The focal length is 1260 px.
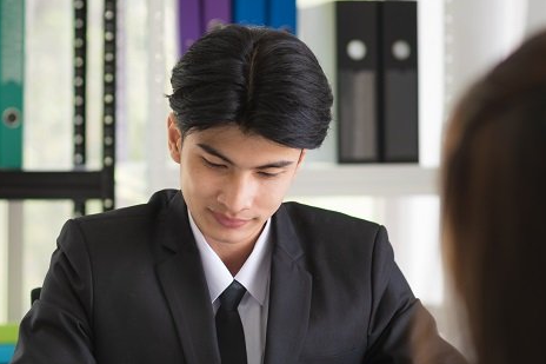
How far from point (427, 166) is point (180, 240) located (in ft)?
3.44

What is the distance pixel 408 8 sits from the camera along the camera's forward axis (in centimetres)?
273

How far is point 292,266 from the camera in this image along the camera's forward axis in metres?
1.90

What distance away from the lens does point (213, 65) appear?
5.80 ft

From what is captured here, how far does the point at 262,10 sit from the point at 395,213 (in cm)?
87

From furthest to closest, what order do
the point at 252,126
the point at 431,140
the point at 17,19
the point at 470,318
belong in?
the point at 431,140
the point at 17,19
the point at 252,126
the point at 470,318

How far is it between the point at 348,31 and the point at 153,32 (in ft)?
1.36

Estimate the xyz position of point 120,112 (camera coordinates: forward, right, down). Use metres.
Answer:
(3.09, -0.37, -0.17)

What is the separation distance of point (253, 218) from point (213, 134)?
0.46 feet

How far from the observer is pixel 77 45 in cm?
267

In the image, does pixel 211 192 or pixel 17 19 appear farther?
pixel 17 19

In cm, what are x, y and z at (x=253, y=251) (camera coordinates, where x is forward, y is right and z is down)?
(190, -3, 10)

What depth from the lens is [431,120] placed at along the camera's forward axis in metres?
2.99

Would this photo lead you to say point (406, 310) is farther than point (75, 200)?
No

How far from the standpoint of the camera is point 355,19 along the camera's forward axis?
2.70 meters

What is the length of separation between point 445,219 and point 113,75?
1836 mm

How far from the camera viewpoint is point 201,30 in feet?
8.65

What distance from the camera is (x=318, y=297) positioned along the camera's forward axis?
1.90m

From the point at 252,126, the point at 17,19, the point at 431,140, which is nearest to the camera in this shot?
the point at 252,126

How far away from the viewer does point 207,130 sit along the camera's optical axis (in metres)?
1.77

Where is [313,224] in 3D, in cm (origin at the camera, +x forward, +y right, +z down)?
(198, 6, 7)

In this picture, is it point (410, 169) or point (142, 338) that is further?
point (410, 169)

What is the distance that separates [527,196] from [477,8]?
2210mm
